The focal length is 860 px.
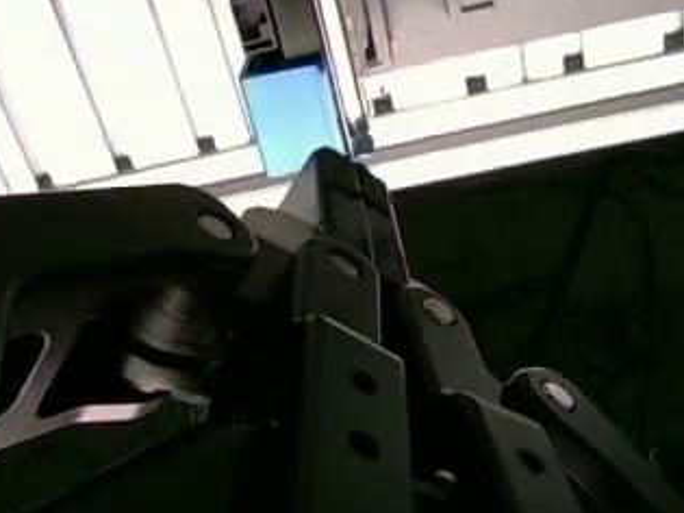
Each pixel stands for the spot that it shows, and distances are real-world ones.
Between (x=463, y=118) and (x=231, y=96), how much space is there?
0.100m

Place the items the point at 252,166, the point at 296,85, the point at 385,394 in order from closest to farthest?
the point at 385,394 < the point at 296,85 < the point at 252,166

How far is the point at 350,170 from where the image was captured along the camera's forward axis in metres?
0.167

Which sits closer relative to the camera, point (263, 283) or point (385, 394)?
point (385, 394)

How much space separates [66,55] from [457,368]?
11.59 inches

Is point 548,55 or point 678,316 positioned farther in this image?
point 678,316

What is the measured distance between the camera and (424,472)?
10.6cm

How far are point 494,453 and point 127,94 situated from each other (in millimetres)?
310

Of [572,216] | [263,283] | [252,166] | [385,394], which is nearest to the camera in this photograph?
[385,394]

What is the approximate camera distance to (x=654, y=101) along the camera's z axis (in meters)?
0.371

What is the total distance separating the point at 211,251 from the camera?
0.109 meters

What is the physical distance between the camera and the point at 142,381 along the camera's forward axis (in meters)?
0.108

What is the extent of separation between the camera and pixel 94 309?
9.9 cm

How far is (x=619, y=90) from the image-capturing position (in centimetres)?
36.8

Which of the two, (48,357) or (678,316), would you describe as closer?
(48,357)

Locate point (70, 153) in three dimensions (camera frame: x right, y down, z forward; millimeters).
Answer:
(-124, -47, 385)

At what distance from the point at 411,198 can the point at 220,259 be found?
1.222 metres

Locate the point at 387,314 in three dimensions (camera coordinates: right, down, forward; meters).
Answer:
(0.007, 0.009, 0.130)

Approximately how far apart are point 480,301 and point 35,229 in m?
1.347

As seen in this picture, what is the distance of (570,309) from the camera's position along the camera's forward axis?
1423mm

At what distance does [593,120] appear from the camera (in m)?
0.373

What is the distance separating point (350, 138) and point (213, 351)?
0.371 feet

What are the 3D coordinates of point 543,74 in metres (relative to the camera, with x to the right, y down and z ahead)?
(0.083, -0.075, 0.365)
